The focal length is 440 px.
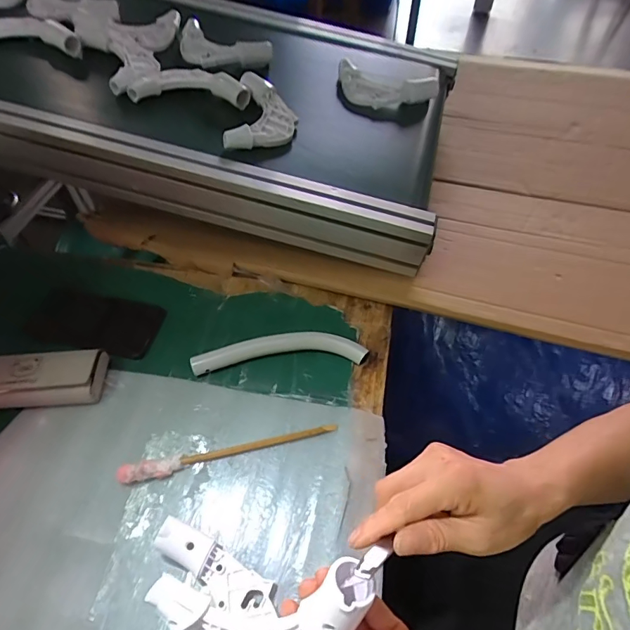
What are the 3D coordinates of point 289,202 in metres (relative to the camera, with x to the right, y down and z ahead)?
(-0.032, -0.139, 0.544)

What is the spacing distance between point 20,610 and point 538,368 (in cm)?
62.9

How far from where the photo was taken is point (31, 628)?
378 mm

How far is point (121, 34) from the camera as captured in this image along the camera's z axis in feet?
2.285

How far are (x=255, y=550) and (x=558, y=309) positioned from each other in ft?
1.518

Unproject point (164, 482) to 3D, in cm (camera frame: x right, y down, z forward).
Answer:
(-15.5, 17.2, 45.0)

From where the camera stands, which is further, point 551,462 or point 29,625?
point 29,625

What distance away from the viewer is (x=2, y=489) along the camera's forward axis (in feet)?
1.424

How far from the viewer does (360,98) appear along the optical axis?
70.6cm

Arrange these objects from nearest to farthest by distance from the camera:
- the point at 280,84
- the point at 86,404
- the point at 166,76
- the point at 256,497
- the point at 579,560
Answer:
the point at 579,560 → the point at 256,497 → the point at 86,404 → the point at 166,76 → the point at 280,84

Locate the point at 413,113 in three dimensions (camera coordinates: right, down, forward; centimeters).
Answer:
(17.1, -34.9, 76.0)

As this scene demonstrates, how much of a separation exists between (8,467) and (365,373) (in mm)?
392

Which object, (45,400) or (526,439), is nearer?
(45,400)

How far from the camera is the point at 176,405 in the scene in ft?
1.638

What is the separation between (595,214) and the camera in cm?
71.3

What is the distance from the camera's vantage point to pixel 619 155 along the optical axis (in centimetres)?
82.5

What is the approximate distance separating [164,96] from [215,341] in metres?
0.377

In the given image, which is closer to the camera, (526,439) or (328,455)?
(328,455)

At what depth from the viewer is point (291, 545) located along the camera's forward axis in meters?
0.420

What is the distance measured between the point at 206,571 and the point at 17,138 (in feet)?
1.863

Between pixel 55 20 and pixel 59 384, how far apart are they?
61.0 cm

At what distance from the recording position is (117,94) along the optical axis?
2.039 ft

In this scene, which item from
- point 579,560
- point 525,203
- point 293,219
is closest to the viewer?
point 579,560
